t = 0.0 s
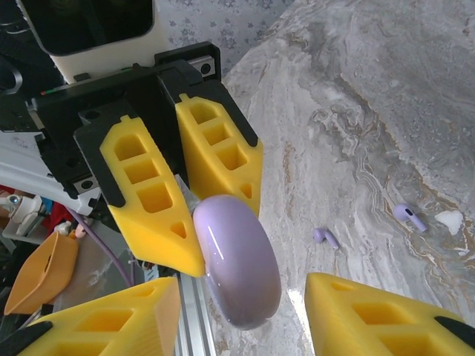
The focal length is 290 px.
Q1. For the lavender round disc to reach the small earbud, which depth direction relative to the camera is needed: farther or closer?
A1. farther

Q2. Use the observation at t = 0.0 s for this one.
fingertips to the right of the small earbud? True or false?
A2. false

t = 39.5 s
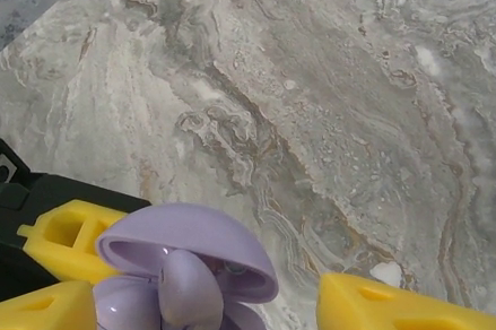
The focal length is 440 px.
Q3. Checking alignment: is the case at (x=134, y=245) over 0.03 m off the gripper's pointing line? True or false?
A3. false

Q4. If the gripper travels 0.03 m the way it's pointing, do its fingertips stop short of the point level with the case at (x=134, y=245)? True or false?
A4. false

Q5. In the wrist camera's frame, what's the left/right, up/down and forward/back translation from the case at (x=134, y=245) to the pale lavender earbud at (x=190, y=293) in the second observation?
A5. 0.014 m to the right, 0.006 m down, 0.015 m back

